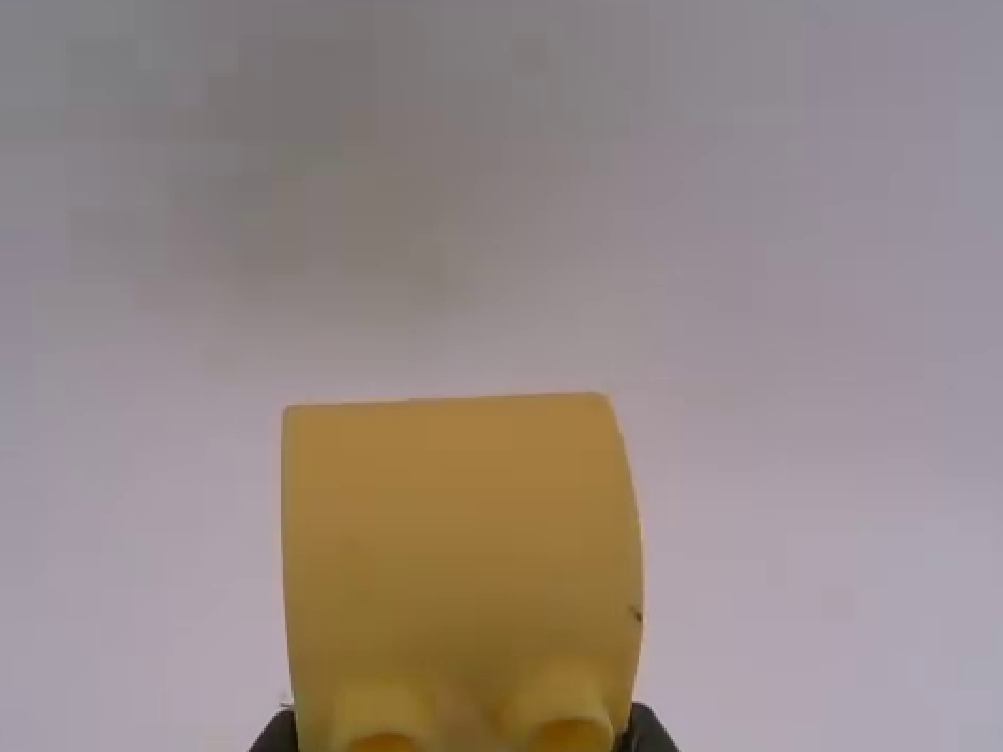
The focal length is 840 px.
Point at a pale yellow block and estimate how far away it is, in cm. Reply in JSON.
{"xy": [459, 534], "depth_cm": 8.0}
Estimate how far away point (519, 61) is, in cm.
12.7
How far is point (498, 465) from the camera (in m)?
0.08
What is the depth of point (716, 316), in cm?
15.3
